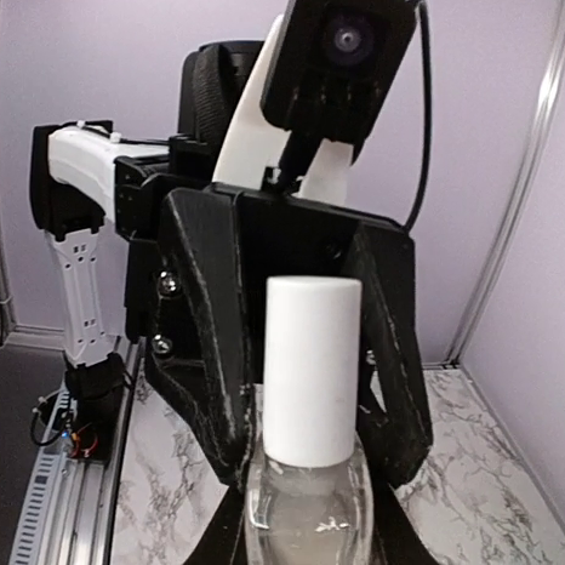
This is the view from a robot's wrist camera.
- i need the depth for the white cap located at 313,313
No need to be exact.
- about 6 cm
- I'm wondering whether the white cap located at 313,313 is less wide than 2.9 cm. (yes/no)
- yes
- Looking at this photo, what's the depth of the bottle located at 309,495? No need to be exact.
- about 6 cm
